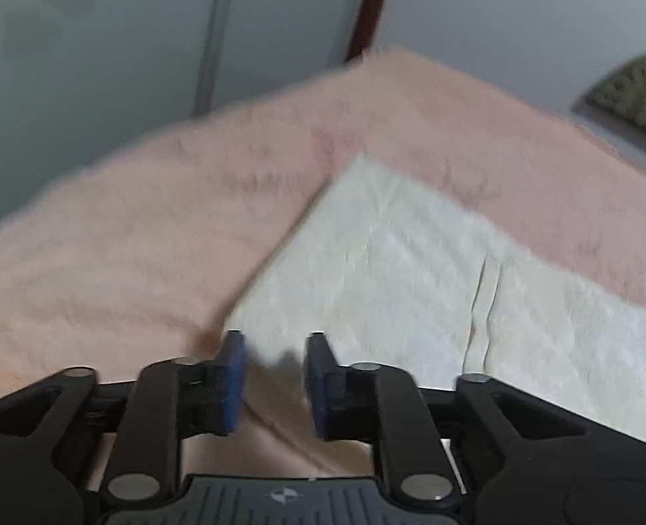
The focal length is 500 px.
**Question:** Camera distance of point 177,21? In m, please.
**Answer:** The depth is 0.767 m.

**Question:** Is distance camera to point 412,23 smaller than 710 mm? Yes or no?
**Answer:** no

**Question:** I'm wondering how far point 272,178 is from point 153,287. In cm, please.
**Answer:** Roughly 13.7 cm.

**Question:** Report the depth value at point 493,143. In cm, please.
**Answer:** Maybe 52.1 cm.

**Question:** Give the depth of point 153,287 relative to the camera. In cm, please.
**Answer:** The camera is 21.7 cm from point 153,287.

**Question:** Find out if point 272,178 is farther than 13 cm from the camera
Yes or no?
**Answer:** yes

